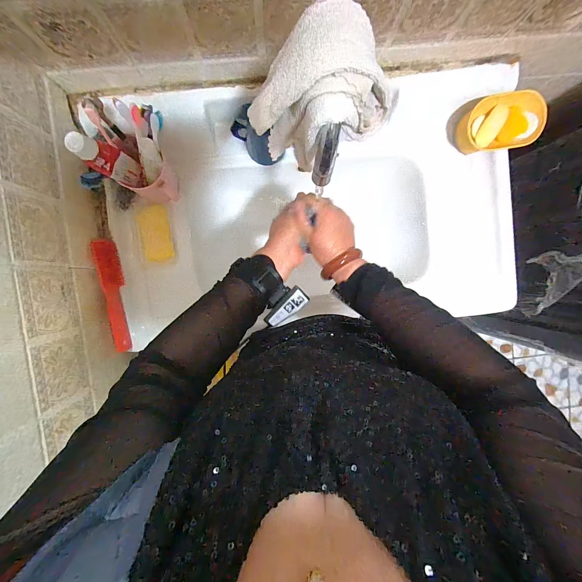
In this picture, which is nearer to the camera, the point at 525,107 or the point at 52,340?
the point at 52,340

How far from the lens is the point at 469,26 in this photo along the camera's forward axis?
1.347 ft

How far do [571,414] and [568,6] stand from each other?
1973mm

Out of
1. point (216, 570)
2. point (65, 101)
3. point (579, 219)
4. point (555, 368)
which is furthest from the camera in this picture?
point (555, 368)

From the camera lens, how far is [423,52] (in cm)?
45.5

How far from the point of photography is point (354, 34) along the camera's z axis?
22.0 cm

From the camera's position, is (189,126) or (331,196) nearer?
(189,126)

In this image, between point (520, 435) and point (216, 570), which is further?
point (520, 435)

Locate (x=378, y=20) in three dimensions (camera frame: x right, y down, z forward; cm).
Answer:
(12.5, -38.6, 38.3)

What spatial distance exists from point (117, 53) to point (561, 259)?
92.5 cm

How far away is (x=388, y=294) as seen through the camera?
0.36 meters

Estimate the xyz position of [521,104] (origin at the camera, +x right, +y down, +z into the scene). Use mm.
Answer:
(430, -348, 501)

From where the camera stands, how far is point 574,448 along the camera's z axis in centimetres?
19.4

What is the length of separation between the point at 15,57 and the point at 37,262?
0.28m

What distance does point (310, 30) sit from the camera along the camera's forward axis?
22.3cm

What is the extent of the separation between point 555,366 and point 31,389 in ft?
6.59

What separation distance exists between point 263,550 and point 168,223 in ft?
1.73

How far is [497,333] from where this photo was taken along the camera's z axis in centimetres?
82.1

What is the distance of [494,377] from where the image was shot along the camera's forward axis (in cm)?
26.0

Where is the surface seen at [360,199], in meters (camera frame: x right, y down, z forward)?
(0.179, -0.236, 0.695)

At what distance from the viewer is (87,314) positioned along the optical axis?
0.45 metres

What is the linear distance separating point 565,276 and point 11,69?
41.44 inches

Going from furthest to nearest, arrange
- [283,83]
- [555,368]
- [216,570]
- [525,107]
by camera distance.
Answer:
1. [555,368]
2. [525,107]
3. [283,83]
4. [216,570]
